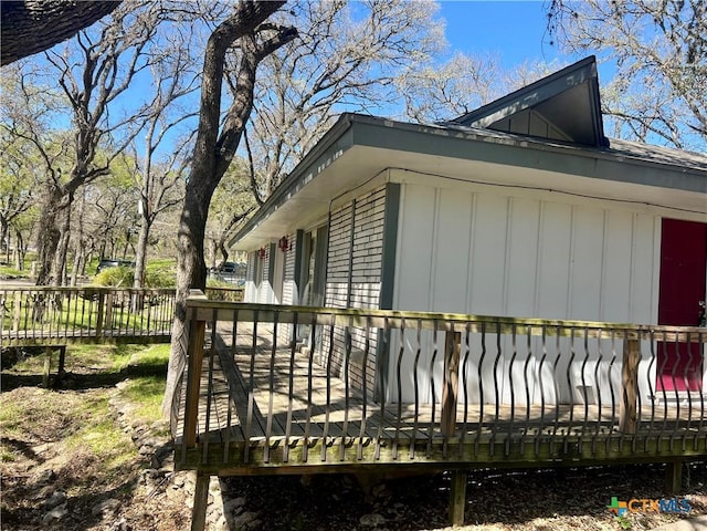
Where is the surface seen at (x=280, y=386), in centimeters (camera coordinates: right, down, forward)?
(-81, 134, 530)

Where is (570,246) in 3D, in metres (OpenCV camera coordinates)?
(2.29, -0.20, 5.06)

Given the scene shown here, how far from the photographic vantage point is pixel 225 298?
1686 cm

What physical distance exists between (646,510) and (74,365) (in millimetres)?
10723

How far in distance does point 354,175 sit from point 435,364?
211 centimetres

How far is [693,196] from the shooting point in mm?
4773

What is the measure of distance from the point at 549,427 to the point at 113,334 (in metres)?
8.16

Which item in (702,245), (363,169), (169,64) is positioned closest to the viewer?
(363,169)

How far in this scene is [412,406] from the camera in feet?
14.8

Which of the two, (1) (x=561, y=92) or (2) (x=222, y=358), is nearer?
(1) (x=561, y=92)

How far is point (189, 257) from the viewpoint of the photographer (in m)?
5.87

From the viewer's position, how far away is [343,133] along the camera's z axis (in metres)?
3.67

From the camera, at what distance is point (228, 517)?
3.79m

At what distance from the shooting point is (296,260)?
926 cm

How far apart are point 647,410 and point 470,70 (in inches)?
766

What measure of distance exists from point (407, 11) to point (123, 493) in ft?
56.8

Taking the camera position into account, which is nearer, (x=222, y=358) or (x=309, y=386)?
(x=309, y=386)

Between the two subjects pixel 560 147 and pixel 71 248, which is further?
pixel 71 248

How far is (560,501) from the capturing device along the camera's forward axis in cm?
391

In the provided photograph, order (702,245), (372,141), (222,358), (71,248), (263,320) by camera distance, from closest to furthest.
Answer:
(263,320) < (372,141) < (702,245) < (222,358) < (71,248)

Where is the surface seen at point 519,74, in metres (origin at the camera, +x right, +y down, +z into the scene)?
(7.22, -8.27, 20.83)

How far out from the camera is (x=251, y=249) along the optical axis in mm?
17703

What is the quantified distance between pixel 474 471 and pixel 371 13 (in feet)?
54.2
